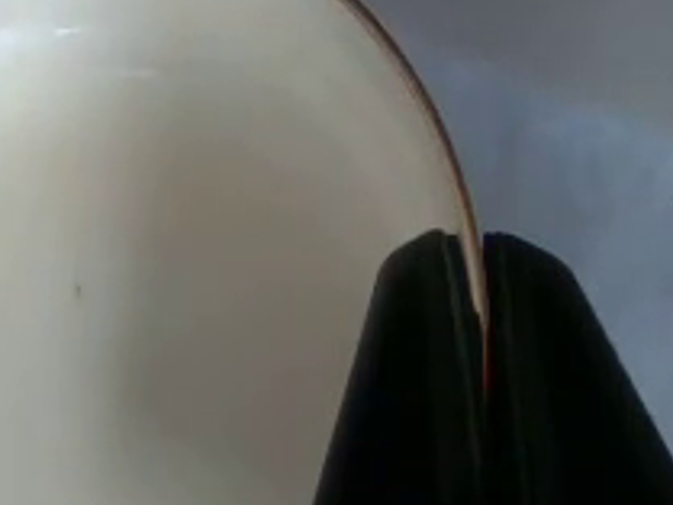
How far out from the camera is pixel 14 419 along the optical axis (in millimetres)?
159

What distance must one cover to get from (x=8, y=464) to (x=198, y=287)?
3.9 centimetres

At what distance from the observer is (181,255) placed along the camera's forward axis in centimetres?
15.5

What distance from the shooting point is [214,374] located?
15.2 centimetres

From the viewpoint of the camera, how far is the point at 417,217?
133 millimetres

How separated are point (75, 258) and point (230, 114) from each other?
3.3cm

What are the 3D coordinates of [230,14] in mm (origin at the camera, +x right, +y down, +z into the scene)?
(-14, -32, 146)

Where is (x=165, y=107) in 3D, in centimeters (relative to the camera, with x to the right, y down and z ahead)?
(-2.5, -2.1, 15.6)

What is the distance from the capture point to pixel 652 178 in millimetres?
650

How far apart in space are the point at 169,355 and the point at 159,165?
0.028 meters

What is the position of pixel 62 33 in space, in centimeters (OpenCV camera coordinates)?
(-4.0, -3.2, 16.0)

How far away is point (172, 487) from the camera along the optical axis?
152mm

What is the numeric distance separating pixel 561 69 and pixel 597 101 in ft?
0.082

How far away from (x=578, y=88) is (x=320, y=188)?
16.95 inches

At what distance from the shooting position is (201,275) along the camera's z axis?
0.505ft

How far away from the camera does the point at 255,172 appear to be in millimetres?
150

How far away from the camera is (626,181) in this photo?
65.4cm

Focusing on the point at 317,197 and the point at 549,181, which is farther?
the point at 549,181

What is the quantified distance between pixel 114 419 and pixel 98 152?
40 millimetres

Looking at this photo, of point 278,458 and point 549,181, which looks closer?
point 278,458
